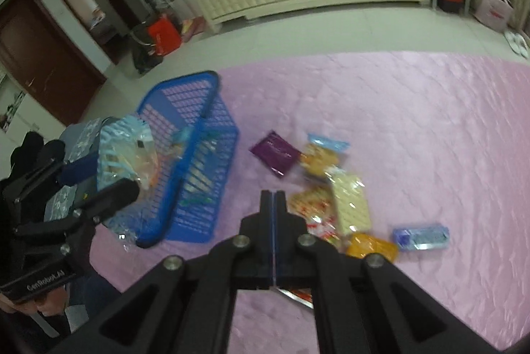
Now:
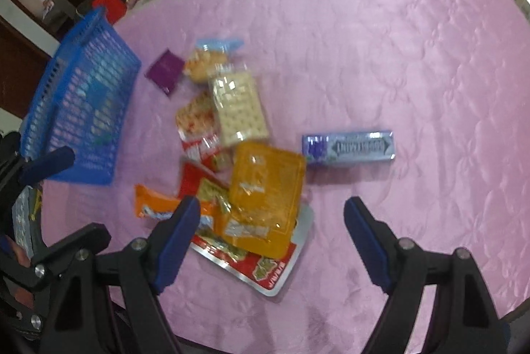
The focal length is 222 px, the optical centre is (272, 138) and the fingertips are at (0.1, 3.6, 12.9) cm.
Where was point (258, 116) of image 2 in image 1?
[366, 214]
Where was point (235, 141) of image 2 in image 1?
[350, 231]
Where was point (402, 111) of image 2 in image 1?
[455, 211]
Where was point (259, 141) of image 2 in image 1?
[365, 233]
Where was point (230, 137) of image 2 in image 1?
[347, 229]
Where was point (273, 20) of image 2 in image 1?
[370, 123]
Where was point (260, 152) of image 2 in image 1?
[366, 240]
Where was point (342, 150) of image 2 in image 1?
[419, 242]
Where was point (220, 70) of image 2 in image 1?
[336, 171]
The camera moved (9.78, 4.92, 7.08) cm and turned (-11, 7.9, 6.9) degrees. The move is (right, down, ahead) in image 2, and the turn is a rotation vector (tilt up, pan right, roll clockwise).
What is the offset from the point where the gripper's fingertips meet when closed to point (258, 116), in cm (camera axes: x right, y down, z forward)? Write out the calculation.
Same point in image 1: (366, 214)
Lens distortion: too large to triangulate
Depth ≈ 20.4 cm
Right of the camera = (x − centre x) × depth ÷ focal length = (258 − 272) × 20.4 ÷ 222 = -1.3 cm
Down from the camera = (y − centre y) × depth ÷ focal length = (116 − 138) × 20.4 ÷ 222 = -2.0 cm
From the fingertips = (right, down, depth) − fingertips = (-1.3, -2.0, 20.4) − (0.1, 3.6, 12.9) = (-1.4, -5.6, 7.5) cm
Is that point where the fingertips would close? no
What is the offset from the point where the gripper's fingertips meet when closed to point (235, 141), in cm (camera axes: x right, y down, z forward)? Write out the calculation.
Same point in image 1: (350, 231)
Lens distortion: too large to triangulate
Depth ≈ 19.4 cm
Right of the camera = (x − centre x) × depth ÷ focal length = (235 − 272) × 19.4 ÷ 222 = -3.2 cm
Down from the camera = (y − centre y) × depth ÷ focal length = (141 − 138) × 19.4 ÷ 222 = 0.3 cm
From the fingertips = (right, down, depth) − fingertips = (-3.2, 0.3, 19.4) − (0.1, 3.6, 12.9) = (-3.3, -3.3, 6.5) cm
Is that point where the fingertips would close? no
